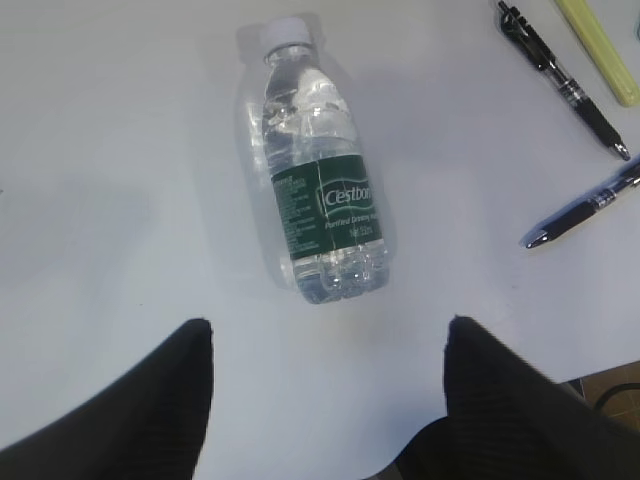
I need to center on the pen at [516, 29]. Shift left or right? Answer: right
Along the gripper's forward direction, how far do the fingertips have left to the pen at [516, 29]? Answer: 0.277 m
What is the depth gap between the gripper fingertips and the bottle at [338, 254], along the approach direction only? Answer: 0.156 m
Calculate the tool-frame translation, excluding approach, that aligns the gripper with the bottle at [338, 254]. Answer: right by 0.007 m / down by 0.045 m
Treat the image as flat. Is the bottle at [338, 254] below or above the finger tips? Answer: above
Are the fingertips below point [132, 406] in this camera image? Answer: no
